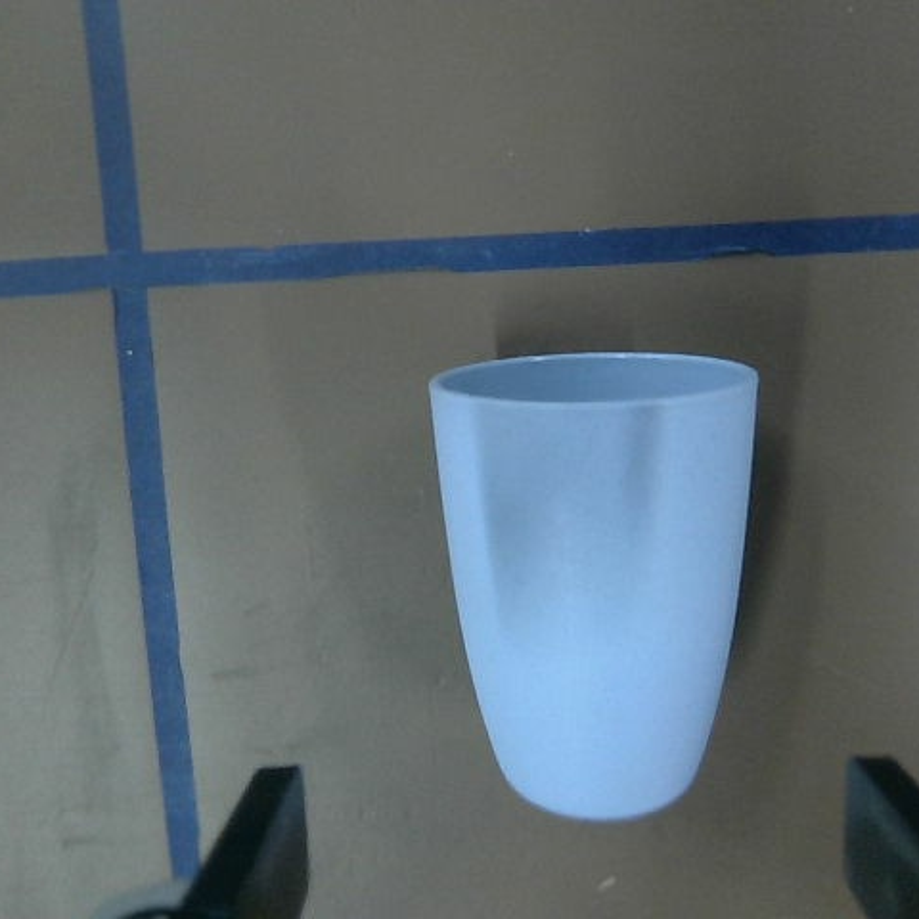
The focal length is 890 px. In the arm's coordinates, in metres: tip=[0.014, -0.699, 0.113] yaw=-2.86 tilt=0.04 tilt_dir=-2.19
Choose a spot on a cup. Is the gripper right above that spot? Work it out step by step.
Cup: at (596, 470)
Where the gripper would land: (551, 702)
Gap right in the image ≈ 0.008 m
Gap up in the image ≈ 0.054 m
Image right, in the arm's axes = (cos(yaw), sin(yaw)) = (cos(-2.86), sin(-2.86)) = (-0.961, -0.278)
Image up, in the arm's axes = (-sin(yaw), cos(yaw)) = (0.278, -0.961)
Move = gap right × image right + gap up × image up = 0.008 × (-0.961, -0.278) + 0.054 × (0.278, -0.961) = (0.007, -0.054) m
New position = tip + move = (0.014, -0.699) + (0.007, -0.054) = (0.021, -0.753) m
Length of the move = √(0.007² + (-0.054)²) = 0.054 m
Lined up (within 0.02 m)? 0.054 ≥ 0.02, so no
